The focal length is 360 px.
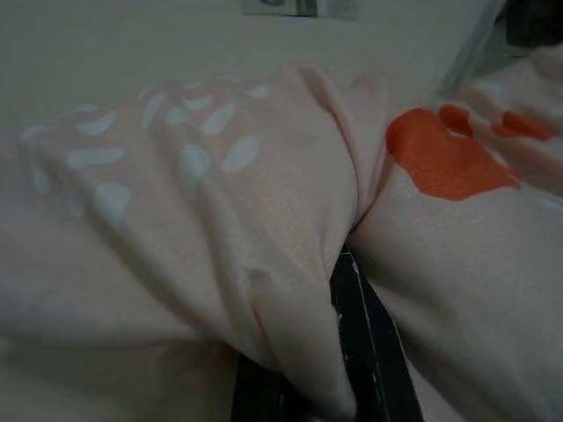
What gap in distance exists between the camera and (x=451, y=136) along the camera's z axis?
108 millimetres

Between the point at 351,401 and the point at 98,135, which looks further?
the point at 98,135

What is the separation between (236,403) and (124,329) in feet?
0.091

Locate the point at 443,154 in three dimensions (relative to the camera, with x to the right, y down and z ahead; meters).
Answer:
(0.045, -0.016, 0.100)

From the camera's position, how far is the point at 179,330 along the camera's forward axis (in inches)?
2.76

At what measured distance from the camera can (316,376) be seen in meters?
0.061

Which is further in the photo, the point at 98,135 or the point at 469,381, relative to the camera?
the point at 98,135

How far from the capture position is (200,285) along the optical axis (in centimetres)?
6.7

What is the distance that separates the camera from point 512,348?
0.231 feet

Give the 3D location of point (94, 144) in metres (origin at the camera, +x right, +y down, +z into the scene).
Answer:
(-0.053, -0.018, 0.099)

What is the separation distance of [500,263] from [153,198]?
0.254 feet

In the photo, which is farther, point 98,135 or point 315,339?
point 98,135

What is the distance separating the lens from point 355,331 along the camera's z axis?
2.73 inches

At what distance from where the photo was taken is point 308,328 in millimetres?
62

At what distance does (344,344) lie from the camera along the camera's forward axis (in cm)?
6.8

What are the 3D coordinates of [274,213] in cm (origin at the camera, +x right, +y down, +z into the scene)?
(-0.2, 0.1, 7.6)

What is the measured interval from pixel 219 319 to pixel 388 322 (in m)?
0.033

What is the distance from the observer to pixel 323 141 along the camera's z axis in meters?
0.099

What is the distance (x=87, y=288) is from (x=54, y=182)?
0.034 m

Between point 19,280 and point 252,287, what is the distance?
5.6cm

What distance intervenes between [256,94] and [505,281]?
8.7 cm
